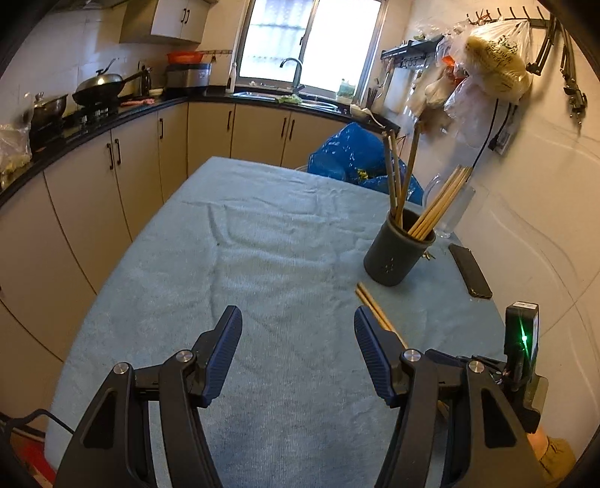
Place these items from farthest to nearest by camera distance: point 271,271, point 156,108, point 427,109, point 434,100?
point 156,108 > point 427,109 > point 434,100 > point 271,271

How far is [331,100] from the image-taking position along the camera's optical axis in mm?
1621

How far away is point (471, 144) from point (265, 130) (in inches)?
47.80

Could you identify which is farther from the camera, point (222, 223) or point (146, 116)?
point (146, 116)

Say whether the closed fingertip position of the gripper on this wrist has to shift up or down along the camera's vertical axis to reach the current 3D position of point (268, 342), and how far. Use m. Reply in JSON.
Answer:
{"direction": "down", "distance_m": 0.066}

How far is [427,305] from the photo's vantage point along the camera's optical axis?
1.083 feet

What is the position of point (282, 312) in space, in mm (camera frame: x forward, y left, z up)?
(270, 20, -74)

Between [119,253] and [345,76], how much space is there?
2122 millimetres

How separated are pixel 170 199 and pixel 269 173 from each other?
0.250 metres

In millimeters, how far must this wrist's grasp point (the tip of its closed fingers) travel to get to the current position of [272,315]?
143

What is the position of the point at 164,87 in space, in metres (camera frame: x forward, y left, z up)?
(1.135, 0.962, 1.168)

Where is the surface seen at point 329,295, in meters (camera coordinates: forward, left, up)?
(0.306, -0.041, -0.060)

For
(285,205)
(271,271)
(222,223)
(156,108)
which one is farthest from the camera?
(156,108)

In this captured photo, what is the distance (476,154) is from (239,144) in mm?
1392

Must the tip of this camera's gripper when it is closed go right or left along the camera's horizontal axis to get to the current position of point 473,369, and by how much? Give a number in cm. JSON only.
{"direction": "right", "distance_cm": 6.7}

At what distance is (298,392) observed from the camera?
202 millimetres

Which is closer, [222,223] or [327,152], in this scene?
[222,223]

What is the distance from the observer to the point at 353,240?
0.412m

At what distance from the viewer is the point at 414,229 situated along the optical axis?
32.2 cm

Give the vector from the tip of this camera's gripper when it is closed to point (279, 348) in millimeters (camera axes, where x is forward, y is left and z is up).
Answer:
(104, 20, -72)

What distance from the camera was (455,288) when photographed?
1.245ft

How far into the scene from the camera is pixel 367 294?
316 mm

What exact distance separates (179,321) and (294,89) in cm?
180.0

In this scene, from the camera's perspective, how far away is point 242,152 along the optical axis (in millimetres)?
1463

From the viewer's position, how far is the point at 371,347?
89 mm

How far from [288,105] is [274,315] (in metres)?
1.386

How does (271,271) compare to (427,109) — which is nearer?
(271,271)
